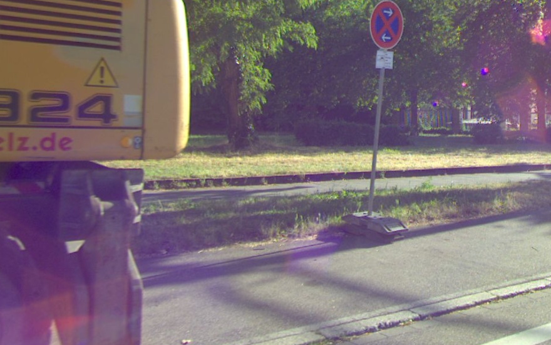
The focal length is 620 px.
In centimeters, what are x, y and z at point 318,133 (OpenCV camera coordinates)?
(158, -131, 2176)

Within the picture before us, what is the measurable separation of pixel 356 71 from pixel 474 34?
7.71 metres

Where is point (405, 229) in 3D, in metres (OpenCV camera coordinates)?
(1.70, 0.71, 7.96)

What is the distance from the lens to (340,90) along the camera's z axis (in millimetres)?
39743

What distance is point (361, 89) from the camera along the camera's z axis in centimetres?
4398

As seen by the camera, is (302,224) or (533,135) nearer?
(302,224)

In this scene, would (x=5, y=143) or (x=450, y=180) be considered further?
(x=450, y=180)

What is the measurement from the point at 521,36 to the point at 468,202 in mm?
24605

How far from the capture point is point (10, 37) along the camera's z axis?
3.55 meters

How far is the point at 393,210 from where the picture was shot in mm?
8990

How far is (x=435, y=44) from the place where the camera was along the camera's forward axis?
1386 inches

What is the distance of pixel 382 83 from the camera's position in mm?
36138

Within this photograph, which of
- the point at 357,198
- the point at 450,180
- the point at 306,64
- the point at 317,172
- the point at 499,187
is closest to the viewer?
the point at 357,198

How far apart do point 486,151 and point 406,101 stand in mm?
22436

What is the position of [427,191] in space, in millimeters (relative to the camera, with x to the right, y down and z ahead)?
(2596, 324, 10313)

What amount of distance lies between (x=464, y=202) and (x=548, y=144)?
17051 mm

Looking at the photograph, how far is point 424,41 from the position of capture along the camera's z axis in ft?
115

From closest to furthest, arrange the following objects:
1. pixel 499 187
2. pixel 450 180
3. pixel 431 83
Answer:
pixel 499 187
pixel 450 180
pixel 431 83

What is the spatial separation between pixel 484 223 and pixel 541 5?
11.1m

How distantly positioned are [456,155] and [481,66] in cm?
1891

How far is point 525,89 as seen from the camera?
2979 cm

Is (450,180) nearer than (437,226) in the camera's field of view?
No

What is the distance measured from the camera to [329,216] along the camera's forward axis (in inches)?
326
